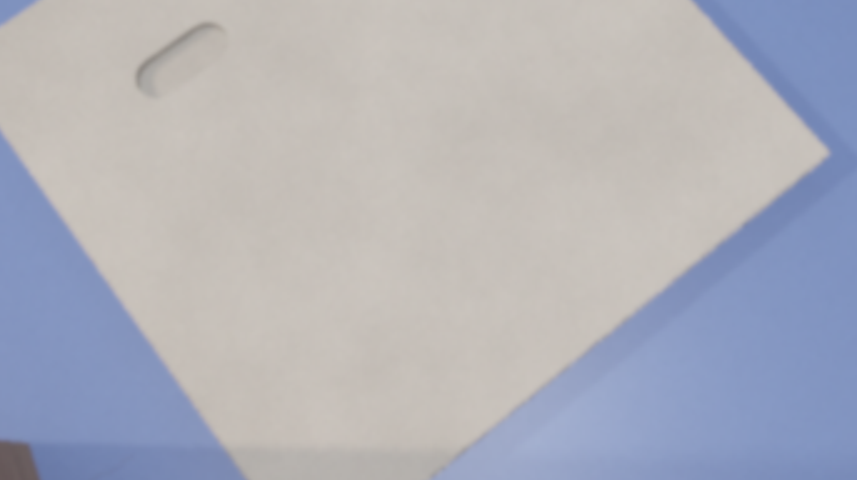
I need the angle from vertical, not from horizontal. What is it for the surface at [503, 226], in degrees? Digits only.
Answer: 90
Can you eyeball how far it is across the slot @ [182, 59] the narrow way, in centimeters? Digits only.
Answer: 1.0
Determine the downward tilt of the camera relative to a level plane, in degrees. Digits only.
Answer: 78
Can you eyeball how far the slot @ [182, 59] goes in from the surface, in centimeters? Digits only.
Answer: 0.3
